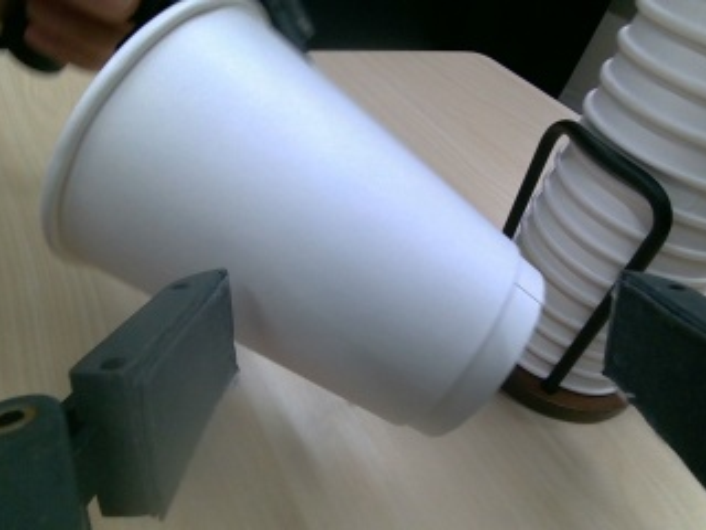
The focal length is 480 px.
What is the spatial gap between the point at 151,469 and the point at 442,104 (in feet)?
1.640

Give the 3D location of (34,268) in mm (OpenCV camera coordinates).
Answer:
(-164, 2, 255)

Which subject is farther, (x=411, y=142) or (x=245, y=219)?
(x=411, y=142)

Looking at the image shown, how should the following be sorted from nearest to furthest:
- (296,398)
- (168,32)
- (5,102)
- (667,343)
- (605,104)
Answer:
(667,343)
(168,32)
(605,104)
(296,398)
(5,102)

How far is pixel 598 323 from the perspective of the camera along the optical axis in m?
0.197

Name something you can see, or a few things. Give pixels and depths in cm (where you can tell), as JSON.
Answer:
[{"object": "black wire holder", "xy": [658, 217]}, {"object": "cup", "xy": [287, 241], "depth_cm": 10.7}]

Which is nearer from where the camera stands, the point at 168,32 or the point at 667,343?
the point at 667,343

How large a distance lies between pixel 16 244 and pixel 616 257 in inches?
11.65

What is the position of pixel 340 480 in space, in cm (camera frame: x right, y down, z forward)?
(-0.5, 8.9, 19.8)

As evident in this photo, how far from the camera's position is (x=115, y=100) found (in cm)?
10.1

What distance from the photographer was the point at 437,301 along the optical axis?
0.109 meters

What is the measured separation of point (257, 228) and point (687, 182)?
0.478 feet

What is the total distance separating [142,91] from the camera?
0.332ft

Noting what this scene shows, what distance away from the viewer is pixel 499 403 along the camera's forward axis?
0.237 metres

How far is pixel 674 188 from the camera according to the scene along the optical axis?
162 mm

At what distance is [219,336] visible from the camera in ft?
0.293

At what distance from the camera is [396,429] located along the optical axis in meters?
0.218

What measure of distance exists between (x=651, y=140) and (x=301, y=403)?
0.581 ft
